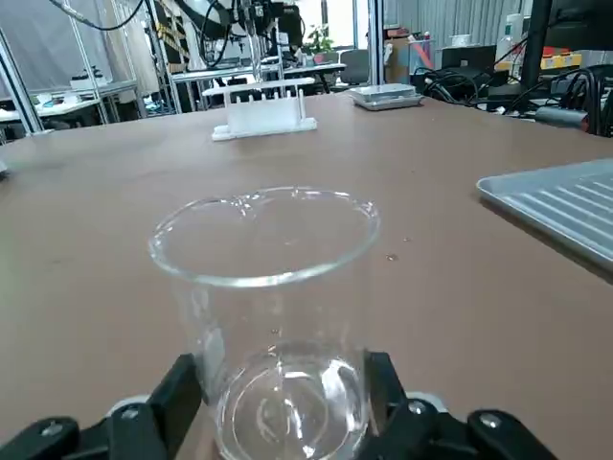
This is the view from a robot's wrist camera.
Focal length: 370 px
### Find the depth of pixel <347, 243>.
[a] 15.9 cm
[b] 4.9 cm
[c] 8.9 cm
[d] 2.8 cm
a

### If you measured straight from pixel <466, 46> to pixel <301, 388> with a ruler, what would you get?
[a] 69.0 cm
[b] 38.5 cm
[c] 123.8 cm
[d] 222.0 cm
c

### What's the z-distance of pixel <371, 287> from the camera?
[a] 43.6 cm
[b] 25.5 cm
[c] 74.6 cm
b

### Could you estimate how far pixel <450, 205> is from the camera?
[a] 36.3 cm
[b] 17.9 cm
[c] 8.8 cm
a

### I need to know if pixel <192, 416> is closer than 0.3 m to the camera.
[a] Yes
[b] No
a

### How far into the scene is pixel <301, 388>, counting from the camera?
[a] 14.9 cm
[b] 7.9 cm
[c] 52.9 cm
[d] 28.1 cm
a

